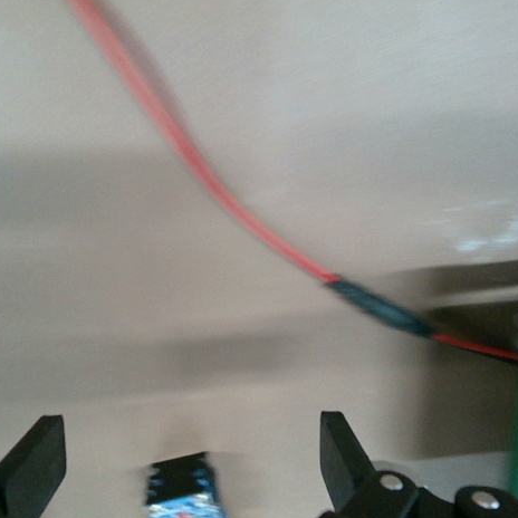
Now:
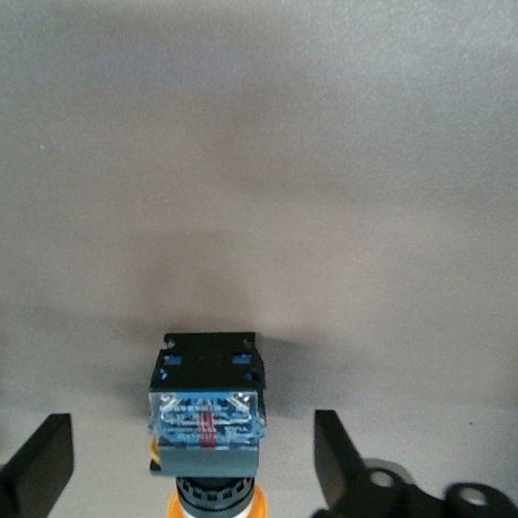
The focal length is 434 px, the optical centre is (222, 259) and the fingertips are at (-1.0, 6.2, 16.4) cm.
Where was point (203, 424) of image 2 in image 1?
out of view
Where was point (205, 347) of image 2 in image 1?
[177, 469]
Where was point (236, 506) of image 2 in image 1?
out of view
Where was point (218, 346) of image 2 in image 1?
[184, 467]
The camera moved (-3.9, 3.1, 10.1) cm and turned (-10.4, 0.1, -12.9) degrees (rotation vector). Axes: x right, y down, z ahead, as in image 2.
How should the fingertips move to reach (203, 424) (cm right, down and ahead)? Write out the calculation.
Match in image 1: out of view, so can't triangulate
Depth ≈ 13.3 cm
Right of the camera = (x − centre x) × depth ÷ focal length = (203 − 222) × 13.3 ÷ 434 = -0.6 cm
Down from the camera = (y − centre y) × depth ÷ focal length = (424 − 259) × 13.3 ÷ 434 = 5.1 cm
Offset = (right, down, depth) − fingertips = (-0.6, 5.1, 13.3) − (-1.0, 6.2, 16.4) = (0.4, -1.1, -3.1) cm
Would closing now pinch that exact spot? maybe
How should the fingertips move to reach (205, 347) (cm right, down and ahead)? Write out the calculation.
Match in image 1: (177, 469)
Lens distortion: small
Without the rotation = (177, 469) rotated by (10.4, -0.1, 12.9) degrees = (145, 365)
Shift in x = 145 − 205 = -60 px
Pixels from centre = 145 − 222 = -77 px
Depth = (focal length × move right − pixels from centre × move ahead) ÷ shift = (434 × (-3.9) − (-77) × 10.1) ÷ (-60) = (-1692.6 − (-777.7)) ÷ (-60) = -914.9 ÷ (-60) = 15.2 cm
Right of the camera = (x − centre x) × depth ÷ focal length = (205 − 222) × 15.2 ÷ 434 = -0.6 cm
Down from the camera = (y − centre y) × depth ÷ focal length = (347 − 259) × 15.2 ÷ 434 = 3.1 cm
Offset = (right, down, depth) − fingertips = (-0.6, 3.1, 15.2) − (-1.0, 6.2, 16.4) = (0.4, -3.1, -1.2) cm
Would closing now pinch that exact spot? no
